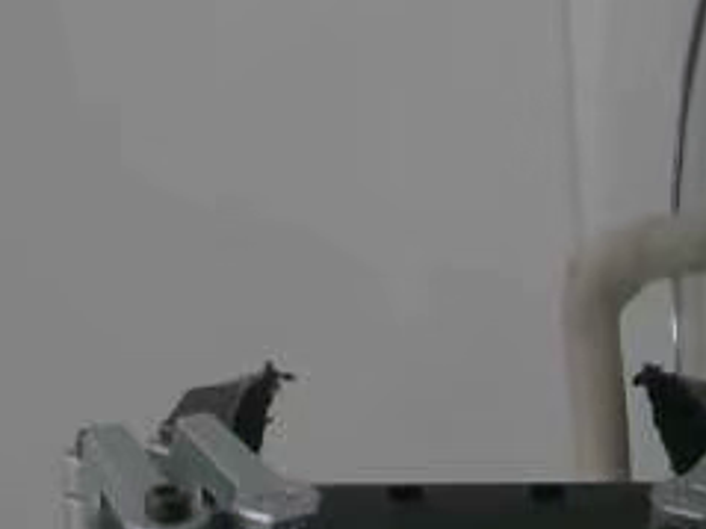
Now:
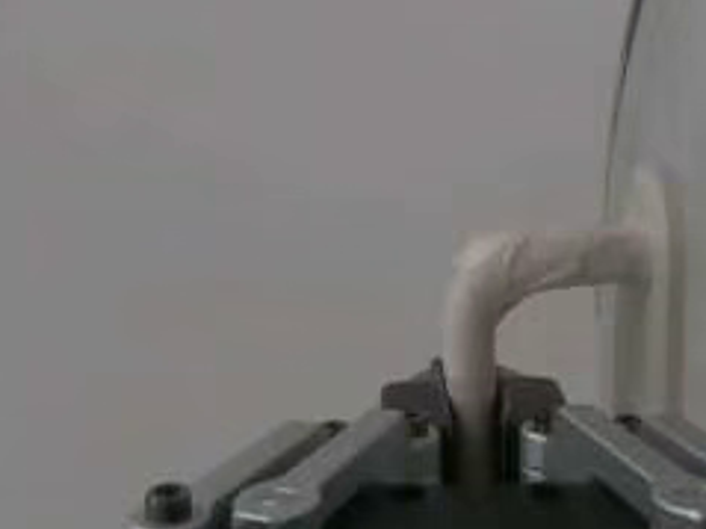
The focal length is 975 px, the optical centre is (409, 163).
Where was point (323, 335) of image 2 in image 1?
[144, 415]
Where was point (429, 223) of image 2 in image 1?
[262, 307]
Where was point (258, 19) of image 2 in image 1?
[103, 88]
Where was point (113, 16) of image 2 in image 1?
out of view
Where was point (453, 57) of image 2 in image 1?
[298, 143]
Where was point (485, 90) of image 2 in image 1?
[328, 178]
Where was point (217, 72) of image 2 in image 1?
[55, 138]
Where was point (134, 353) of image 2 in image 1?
out of view
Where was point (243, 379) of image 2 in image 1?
[57, 457]
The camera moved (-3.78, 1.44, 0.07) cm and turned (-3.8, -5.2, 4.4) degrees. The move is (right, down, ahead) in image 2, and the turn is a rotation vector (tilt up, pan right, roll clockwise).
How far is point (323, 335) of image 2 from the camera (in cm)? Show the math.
Same point in image 1: (144, 415)
Lens distortion: small
Corrected for the turn = (144, 415) rotated by (3.8, 5.2, -4.4) degrees = (257, 358)
Disparity in x = 257 - 323 = -66 px
Pixels from centre = 257 - 409 = -152 px
Depth = (focal length × move right - pixels from centre × move ahead) / disparity = (975 × (-3.78) - (-152) × 0.07) / (-66) = (-3685.5 - (-10.64)) / (-66) = -3674.86 / (-66) = 55.7 cm
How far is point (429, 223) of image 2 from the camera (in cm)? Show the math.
Same point in image 1: (262, 307)
Lens distortion: small
Corrected for the turn = (262, 307) rotated by (3.8, 5.2, -4.4) degrees = (361, 248)
Disparity in x = 361 - 429 = -68 px
Pixels from centre = 361 - 409 = -48 px
Depth = (focal length × move right - pixels from centre × move ahead) / disparity = (975 × (-3.78) - (-48) × 0.07) / (-68) = (-3685.5 - (-3.36)) / (-68) = -3682.14 / (-68) = 54.1 cm
